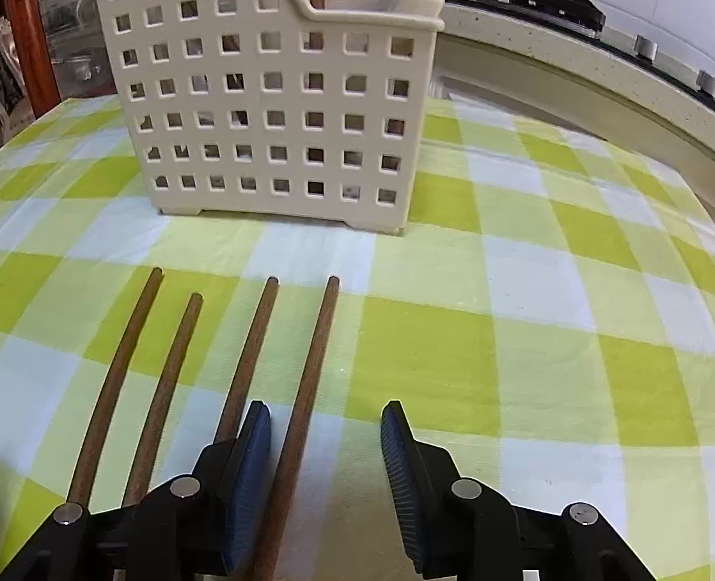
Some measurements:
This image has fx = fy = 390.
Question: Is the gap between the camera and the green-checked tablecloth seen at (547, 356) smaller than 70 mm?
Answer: nope

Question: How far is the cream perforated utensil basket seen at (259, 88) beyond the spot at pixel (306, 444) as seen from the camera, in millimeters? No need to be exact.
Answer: 24

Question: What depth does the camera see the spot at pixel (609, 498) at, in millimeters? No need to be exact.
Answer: 110

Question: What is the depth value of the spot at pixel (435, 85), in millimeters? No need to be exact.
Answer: 486

